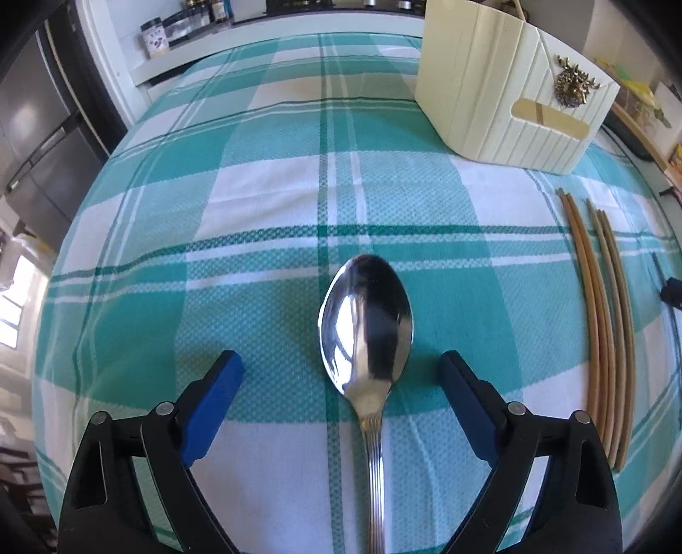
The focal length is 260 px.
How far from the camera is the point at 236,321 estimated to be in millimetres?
121

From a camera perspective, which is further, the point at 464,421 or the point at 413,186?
the point at 413,186

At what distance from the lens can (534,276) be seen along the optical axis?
5.02 inches

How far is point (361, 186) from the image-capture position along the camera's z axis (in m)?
0.156

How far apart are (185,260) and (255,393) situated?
87 mm

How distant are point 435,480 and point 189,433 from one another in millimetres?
101

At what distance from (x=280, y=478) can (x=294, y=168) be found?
17.9 centimetres

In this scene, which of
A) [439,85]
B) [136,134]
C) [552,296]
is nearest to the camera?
[552,296]

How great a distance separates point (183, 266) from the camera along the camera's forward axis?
0.441 feet

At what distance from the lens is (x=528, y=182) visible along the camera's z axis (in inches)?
6.37

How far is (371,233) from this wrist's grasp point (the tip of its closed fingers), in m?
0.065

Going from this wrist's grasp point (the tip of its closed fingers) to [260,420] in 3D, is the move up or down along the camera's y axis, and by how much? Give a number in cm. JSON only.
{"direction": "down", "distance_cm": 2.7}

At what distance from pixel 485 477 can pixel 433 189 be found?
0.168 meters

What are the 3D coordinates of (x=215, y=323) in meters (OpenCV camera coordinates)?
(-0.061, 0.021, 0.120)

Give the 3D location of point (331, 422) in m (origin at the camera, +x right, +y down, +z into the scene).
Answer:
(-0.003, 0.060, 0.101)

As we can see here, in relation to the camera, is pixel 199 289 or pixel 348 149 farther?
pixel 348 149

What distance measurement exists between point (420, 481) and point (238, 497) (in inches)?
3.28

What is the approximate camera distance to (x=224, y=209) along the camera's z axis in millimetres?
151

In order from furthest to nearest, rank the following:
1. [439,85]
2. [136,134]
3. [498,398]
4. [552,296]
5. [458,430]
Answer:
[136,134]
[439,85]
[552,296]
[458,430]
[498,398]

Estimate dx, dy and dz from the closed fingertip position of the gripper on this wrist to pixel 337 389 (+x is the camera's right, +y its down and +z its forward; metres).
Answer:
(0.000, 0.010, -0.028)

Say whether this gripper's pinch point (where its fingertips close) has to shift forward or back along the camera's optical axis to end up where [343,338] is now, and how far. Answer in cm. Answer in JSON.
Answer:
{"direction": "back", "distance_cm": 2.7}

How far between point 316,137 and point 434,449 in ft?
0.702

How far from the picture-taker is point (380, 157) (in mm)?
168

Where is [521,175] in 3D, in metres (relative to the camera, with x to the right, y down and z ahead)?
(0.150, -0.087, 0.165)

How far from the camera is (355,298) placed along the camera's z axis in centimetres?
10.6

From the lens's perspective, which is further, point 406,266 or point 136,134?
point 136,134

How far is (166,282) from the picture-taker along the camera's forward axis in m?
0.131
